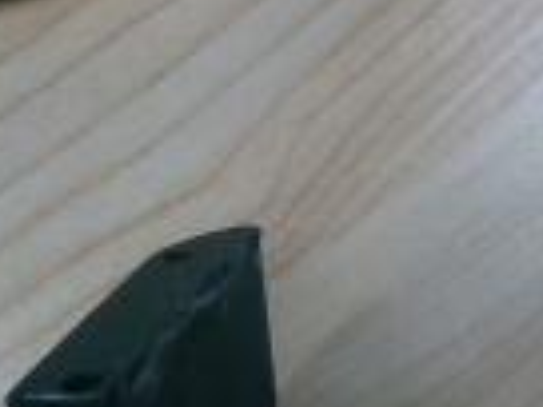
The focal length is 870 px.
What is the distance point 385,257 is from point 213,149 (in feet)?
0.098

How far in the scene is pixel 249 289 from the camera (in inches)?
3.58

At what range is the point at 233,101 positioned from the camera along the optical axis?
0.434 ft

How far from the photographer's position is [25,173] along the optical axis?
13.3 centimetres

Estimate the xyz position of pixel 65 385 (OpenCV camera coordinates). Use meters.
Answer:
(-0.015, 0.014, 0.071)

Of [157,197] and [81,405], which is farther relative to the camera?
[157,197]

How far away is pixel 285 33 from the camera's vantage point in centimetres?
13.7

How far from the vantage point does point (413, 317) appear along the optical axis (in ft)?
0.357

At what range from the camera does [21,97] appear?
0.140m

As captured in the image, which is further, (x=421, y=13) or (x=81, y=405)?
(x=421, y=13)

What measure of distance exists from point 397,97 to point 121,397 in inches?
2.81

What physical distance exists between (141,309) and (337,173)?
4.8 cm

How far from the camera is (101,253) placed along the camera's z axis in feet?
0.404

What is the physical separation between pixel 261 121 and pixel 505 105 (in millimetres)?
35

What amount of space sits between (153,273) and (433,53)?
6.2cm

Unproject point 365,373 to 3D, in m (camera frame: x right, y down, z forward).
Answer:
(0.011, 0.021, 0.106)

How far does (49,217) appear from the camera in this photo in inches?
5.04

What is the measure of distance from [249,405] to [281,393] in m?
0.017

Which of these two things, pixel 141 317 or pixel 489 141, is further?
pixel 489 141

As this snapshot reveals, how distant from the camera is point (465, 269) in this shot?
0.111 metres

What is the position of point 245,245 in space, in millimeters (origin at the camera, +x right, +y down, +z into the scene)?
(-2, 4, 93)
